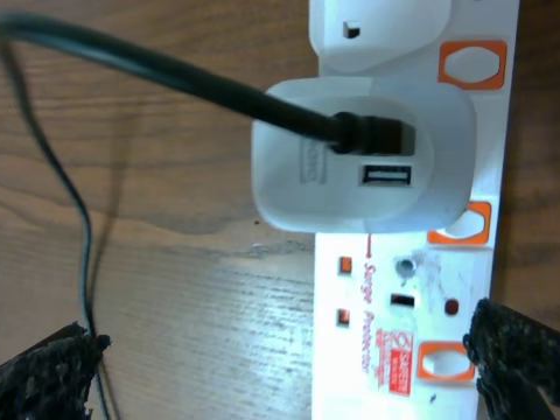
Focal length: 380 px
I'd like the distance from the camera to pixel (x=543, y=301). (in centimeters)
15.8cm.
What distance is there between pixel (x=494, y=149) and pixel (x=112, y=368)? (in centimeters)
Straight line: 25.9cm.
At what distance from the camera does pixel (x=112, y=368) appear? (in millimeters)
Its depth is about 254mm.
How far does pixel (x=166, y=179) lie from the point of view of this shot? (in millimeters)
214mm from the camera.
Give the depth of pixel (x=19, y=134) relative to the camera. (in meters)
Approximately 0.252m.
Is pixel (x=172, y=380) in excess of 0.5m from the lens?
No.
